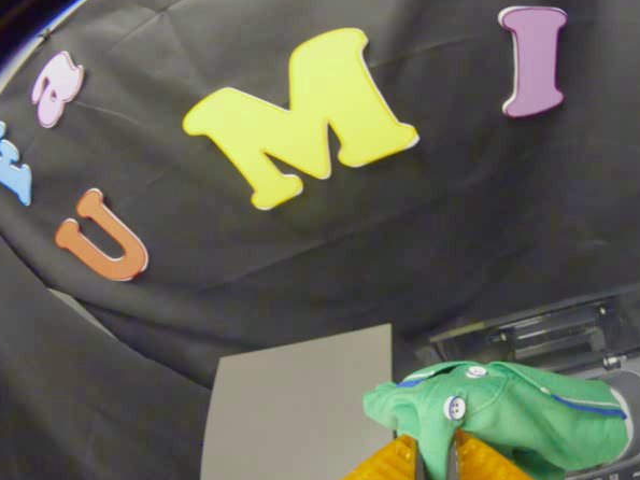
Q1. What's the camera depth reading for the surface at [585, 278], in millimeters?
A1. The surface at [585, 278] sits about 795mm away.

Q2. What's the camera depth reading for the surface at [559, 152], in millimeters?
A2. The surface at [559, 152] sits about 593mm away.

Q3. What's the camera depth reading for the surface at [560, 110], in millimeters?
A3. The surface at [560, 110] sits about 520mm away.

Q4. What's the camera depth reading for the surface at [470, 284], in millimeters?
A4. The surface at [470, 284] sits about 912mm away.

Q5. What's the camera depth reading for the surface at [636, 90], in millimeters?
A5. The surface at [636, 90] sits about 381mm away.

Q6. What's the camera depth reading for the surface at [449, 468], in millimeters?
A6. The surface at [449, 468] sits about 87mm away.

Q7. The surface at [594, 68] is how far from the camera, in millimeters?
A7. I'd estimate 412mm.

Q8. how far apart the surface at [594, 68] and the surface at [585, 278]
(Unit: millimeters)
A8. My estimate is 720mm.

